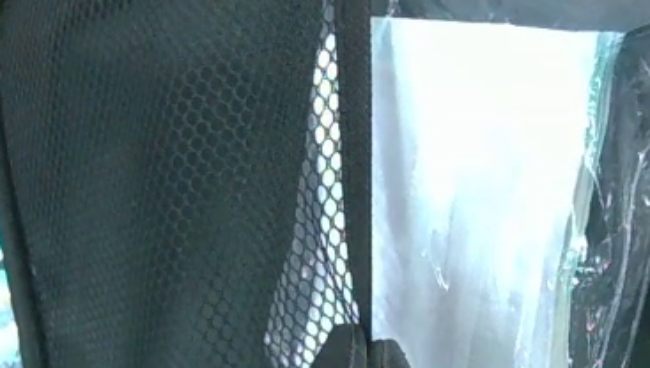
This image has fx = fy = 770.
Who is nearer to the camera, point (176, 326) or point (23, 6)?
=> point (176, 326)
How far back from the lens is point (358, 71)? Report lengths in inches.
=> 6.5 in
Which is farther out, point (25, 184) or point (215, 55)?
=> point (25, 184)
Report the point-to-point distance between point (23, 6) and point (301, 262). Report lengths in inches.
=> 5.0 in
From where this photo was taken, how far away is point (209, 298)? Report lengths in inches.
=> 7.7 in
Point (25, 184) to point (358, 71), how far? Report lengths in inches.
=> 5.0 in
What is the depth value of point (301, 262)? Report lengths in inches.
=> 7.0 in
